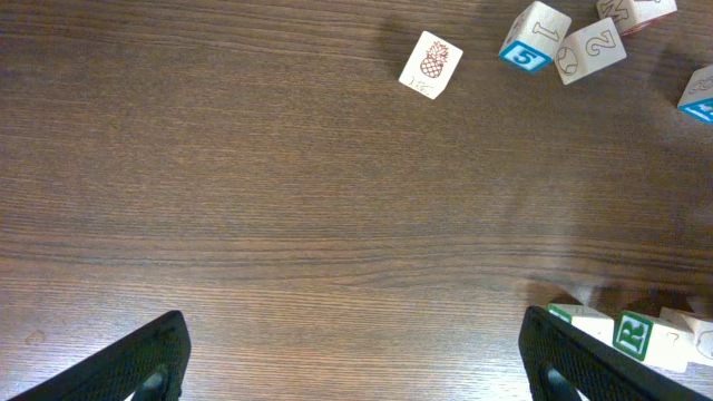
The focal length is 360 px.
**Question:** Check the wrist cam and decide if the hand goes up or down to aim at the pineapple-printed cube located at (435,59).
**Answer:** up

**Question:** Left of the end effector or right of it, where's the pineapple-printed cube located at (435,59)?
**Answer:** right

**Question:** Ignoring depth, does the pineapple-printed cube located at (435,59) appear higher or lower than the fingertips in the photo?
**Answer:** higher

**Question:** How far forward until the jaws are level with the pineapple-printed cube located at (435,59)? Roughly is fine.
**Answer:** 19 centimetres

